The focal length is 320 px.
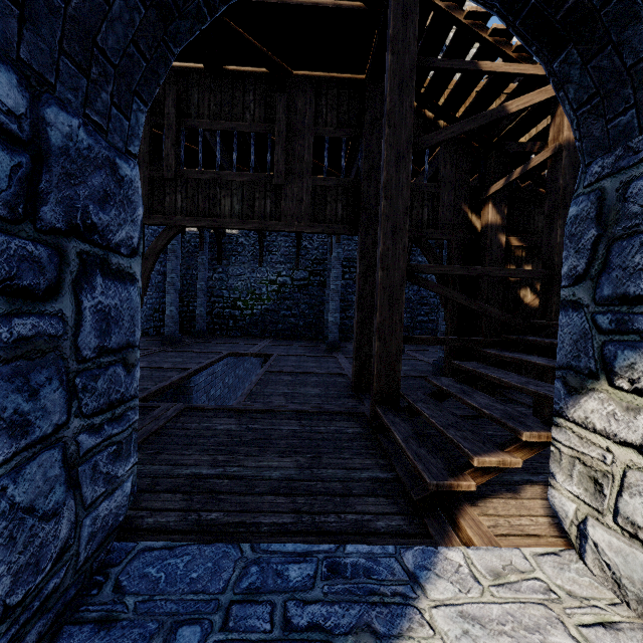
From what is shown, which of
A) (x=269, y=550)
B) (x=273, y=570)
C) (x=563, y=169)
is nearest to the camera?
(x=273, y=570)

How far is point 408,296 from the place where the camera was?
17.8 m

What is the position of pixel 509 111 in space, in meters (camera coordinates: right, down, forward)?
(2.43, -2.72, 4.15)

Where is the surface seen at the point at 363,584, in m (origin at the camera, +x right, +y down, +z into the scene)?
(0.23, 1.43, 1.75)

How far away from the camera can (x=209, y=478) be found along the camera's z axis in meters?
2.83

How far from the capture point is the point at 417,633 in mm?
1488

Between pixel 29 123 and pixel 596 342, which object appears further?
pixel 596 342

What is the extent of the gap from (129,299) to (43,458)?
0.91 metres

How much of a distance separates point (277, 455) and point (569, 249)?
3067 mm

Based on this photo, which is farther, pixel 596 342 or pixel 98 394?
pixel 596 342

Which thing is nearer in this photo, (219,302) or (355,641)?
(355,641)

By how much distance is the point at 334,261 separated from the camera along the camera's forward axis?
12148mm

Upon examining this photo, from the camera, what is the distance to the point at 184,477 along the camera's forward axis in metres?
2.83

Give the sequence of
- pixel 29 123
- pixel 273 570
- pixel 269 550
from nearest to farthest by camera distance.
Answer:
pixel 29 123 < pixel 273 570 < pixel 269 550

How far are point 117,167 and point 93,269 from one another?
1.99 feet

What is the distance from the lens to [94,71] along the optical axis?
151 cm

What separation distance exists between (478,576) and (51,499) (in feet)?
7.28

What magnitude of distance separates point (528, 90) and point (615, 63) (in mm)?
3840

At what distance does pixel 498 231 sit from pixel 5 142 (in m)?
6.50

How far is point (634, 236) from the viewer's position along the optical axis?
170cm

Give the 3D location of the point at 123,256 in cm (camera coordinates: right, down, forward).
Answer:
(-114, -37, 185)

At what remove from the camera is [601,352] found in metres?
1.86

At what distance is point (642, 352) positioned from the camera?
5.36 feet
